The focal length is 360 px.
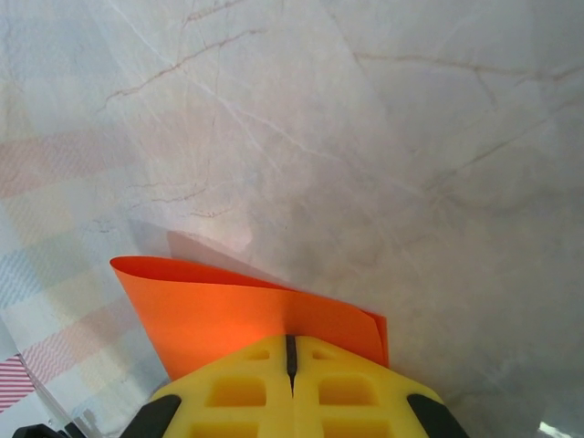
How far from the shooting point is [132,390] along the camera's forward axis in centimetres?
21.7

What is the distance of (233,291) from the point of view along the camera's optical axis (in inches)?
3.73

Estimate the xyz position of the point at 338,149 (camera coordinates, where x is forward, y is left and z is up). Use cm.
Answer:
(6.3, -0.9, 1.2)

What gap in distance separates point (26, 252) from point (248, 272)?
241 millimetres

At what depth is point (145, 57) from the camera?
0.284 feet

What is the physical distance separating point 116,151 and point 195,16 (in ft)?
0.193

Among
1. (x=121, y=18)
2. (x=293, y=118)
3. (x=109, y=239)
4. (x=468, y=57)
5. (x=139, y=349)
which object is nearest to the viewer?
(x=468, y=57)

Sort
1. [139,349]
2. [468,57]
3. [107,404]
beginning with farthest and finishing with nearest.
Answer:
[107,404], [139,349], [468,57]

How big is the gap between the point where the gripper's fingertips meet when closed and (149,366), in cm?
11.7

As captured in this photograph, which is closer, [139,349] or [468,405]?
[468,405]

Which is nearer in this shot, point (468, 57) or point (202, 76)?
point (468, 57)

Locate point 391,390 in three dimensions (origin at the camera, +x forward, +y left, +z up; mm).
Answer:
(64, -19, -31)

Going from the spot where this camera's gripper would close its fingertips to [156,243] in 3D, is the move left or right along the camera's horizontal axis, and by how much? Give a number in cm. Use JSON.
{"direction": "left", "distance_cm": 4.6}

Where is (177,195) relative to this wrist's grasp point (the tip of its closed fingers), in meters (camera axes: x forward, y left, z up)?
(0.008, 0.033, 0.042)

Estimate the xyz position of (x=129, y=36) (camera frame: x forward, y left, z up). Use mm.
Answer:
(87, 39, 45)

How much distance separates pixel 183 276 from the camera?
109 millimetres

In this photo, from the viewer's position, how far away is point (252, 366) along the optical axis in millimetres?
73

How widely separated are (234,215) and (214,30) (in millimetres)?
41

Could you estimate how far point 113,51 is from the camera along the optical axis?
94 millimetres

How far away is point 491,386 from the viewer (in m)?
0.062

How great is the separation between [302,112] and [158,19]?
4.2cm

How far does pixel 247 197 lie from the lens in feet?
0.272

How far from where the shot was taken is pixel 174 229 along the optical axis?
10.9 cm

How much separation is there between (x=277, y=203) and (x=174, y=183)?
0.037 meters

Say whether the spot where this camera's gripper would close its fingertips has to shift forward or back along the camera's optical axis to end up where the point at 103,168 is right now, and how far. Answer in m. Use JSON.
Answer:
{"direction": "forward", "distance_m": 0.032}

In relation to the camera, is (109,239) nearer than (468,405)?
No

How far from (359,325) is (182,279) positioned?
0.058m
